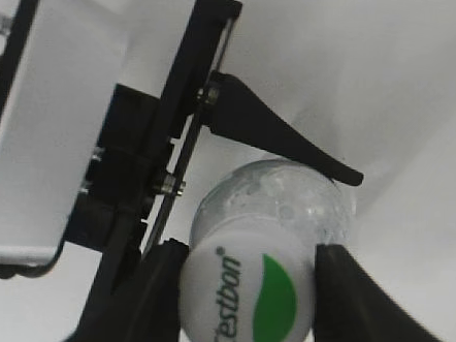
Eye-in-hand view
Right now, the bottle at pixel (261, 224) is 1.5 centimetres from the gripper tips.
